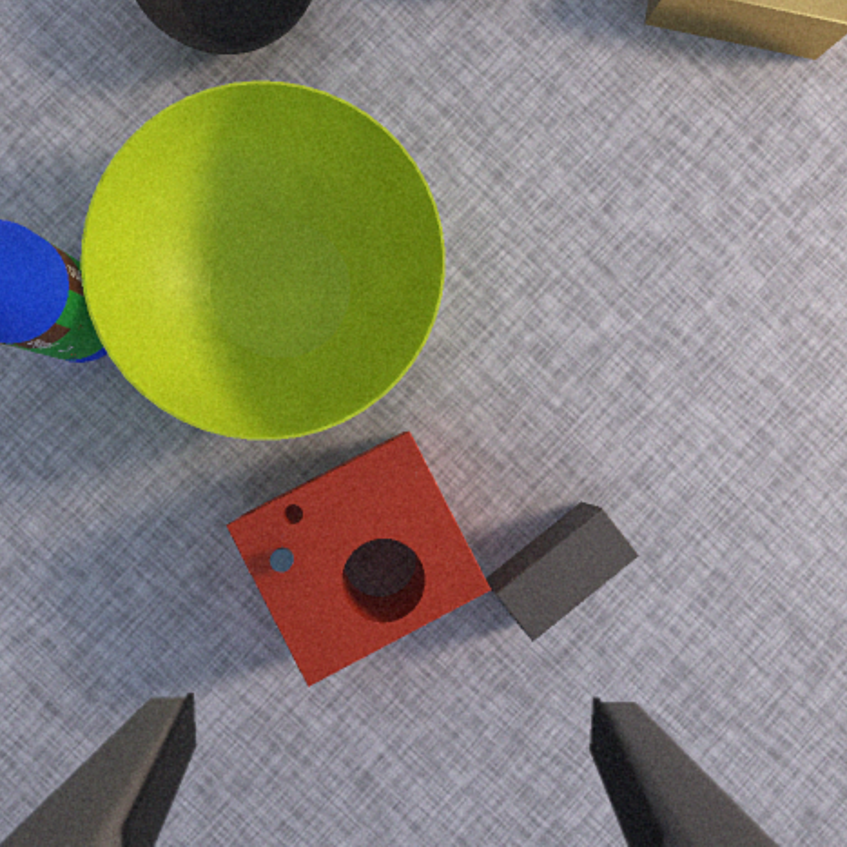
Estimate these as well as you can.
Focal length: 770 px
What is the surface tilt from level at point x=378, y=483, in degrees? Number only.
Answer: 0
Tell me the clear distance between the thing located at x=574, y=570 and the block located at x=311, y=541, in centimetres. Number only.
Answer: 0.9
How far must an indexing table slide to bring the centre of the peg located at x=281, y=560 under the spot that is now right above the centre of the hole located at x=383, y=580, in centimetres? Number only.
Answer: 5.0
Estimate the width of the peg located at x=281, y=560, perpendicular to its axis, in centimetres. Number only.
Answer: 1.1
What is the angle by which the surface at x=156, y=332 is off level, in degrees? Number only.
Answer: 51
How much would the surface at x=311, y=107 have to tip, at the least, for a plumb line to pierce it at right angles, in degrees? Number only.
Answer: 80
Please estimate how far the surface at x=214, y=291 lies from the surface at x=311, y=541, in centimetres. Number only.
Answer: 15.7
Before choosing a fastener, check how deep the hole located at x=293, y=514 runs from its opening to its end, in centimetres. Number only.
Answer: 0.9
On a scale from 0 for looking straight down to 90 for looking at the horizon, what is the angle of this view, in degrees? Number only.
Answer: 5
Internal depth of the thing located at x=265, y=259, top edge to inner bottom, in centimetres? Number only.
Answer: 7.3
